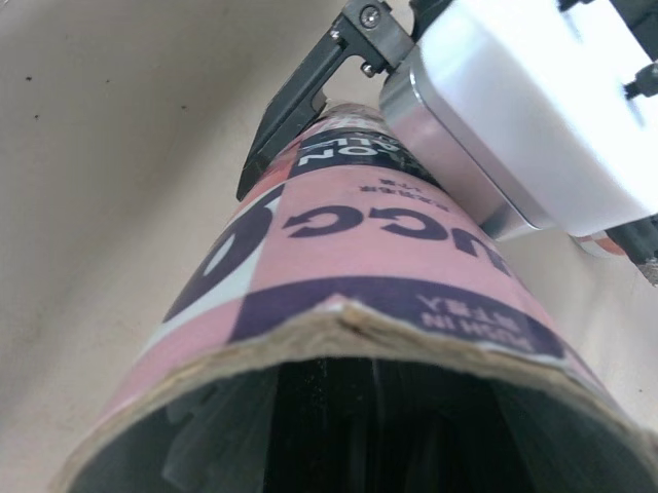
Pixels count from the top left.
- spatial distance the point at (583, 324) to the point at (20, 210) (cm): 29.2
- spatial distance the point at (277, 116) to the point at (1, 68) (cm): 11.8
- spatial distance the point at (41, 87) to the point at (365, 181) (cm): 15.5
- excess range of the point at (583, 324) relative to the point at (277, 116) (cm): 11.8
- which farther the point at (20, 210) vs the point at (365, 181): point at (20, 210)
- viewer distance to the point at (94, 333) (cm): 15.3
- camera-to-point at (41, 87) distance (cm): 15.6
